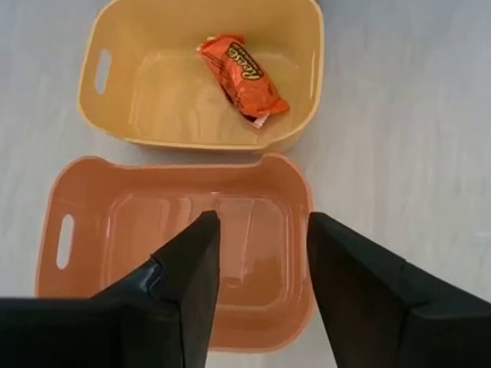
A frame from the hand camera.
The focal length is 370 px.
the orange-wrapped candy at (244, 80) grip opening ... 3.1 centimetres
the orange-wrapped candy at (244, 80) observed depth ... 26.0 centimetres
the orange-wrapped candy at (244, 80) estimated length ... 6.9 centimetres
